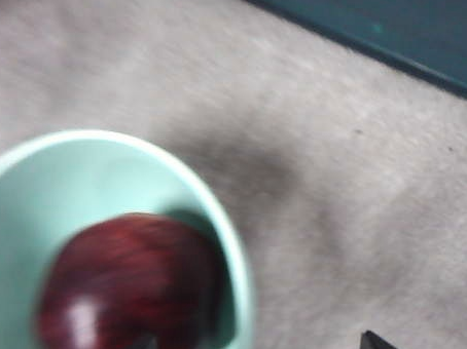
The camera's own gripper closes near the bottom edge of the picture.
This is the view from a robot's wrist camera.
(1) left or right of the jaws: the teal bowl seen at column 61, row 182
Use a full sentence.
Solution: To bring the tool in line with the teal bowl, nudge it left.
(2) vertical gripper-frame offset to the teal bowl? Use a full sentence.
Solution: For the arm to point straight at the teal bowl, its up/down shift in the gripper's own frame is 1 in up.
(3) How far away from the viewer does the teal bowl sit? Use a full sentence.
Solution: The teal bowl sits 7 in from the camera.
